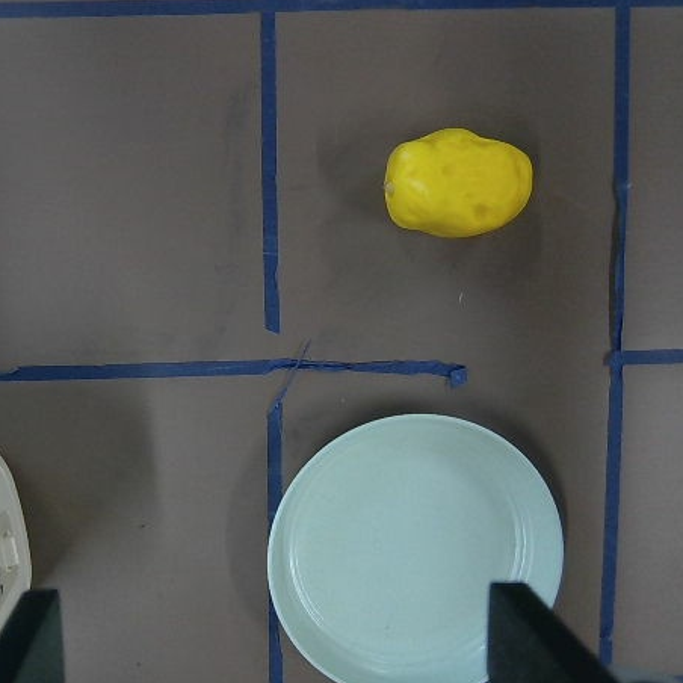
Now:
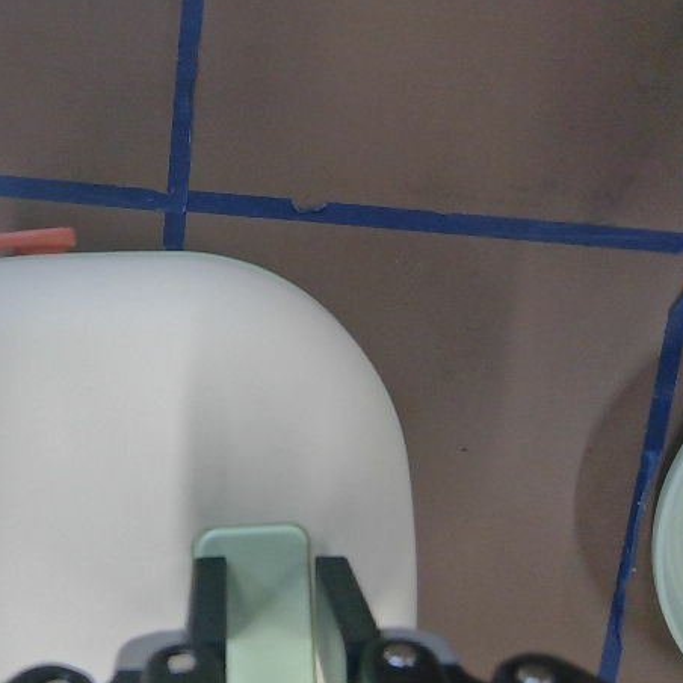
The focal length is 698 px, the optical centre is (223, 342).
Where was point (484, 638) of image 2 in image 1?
[181, 661]
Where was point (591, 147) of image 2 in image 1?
[192, 310]
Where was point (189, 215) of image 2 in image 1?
out of view
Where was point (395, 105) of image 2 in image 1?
[54, 297]
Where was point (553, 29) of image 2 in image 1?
[152, 236]
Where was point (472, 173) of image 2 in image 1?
[114, 336]
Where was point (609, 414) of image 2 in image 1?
[239, 489]
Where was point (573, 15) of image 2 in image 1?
[164, 226]
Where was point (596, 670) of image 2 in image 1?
[266, 675]
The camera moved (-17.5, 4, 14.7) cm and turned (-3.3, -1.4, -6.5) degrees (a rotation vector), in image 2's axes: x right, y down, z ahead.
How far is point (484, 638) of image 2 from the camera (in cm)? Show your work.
Match in image 1: (181, 661)
Lens distortion: small
With the camera's turn undone = (181, 661) rotated by (3.3, 1.4, 6.5) degrees = (166, 608)
Disparity in x = 166 − 484 = -318 px
Pixels from centre = 166 − 223 = -57 px
Depth = (focal length × move right − pixels from centre × move ahead) / disparity = (698 × (-17.5) − (-57) × 14.7) / (-318) = (-12215 − (-837.9)) / (-318) = -11377.1 / (-318) = 35.8 cm
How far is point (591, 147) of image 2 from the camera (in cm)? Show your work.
Match in image 1: (192, 310)
Lens distortion: small
With the camera's turn undone = (192, 310) rotated by (3.3, 1.4, 6.5) degrees = (215, 267)
Disparity in x = 215 − 591 = -376 px
Pixels from centre = 215 − 223 = -8 px
Depth = (focal length × move right − pixels from centre × move ahead) / disparity = (698 × (-17.5) − (-8) × 14.7) / (-376) = (-12215 − (-117.6)) / (-376) = -12097.4 / (-376) = 32.2 cm
